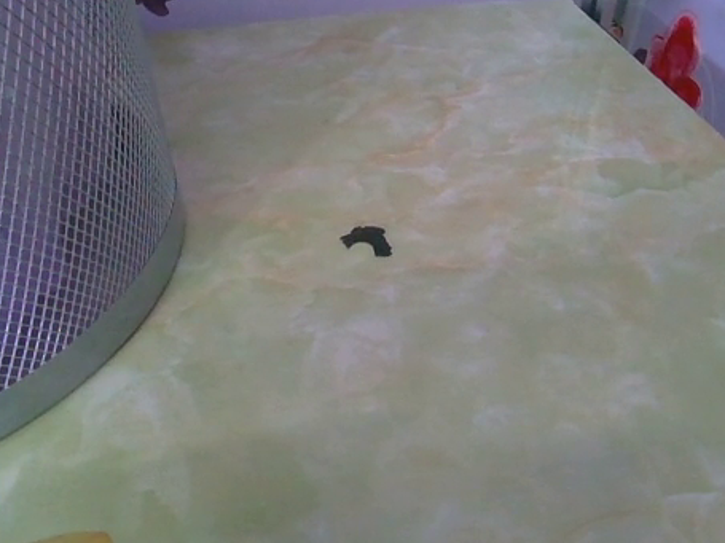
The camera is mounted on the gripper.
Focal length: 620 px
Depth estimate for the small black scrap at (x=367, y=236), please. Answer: 252 mm
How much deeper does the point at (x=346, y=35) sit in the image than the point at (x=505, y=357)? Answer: 184 mm
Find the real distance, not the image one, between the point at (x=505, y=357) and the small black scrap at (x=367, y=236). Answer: 79 mm
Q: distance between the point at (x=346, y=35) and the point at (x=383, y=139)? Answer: 119 mm
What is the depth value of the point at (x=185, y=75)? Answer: 356 mm
